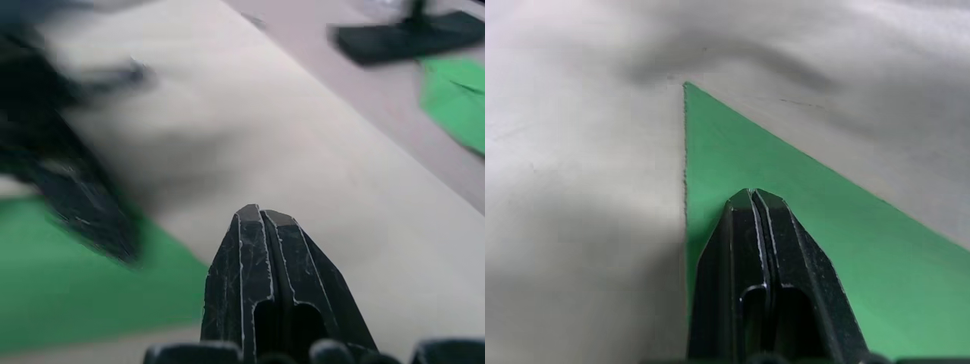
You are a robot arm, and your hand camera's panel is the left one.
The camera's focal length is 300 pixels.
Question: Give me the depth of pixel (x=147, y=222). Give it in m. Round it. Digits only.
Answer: 0.16

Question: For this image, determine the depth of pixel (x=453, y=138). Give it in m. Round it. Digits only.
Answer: 0.24

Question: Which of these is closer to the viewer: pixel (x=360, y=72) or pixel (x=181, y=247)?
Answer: pixel (x=181, y=247)

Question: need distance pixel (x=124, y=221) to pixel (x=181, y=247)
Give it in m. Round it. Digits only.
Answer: 0.03

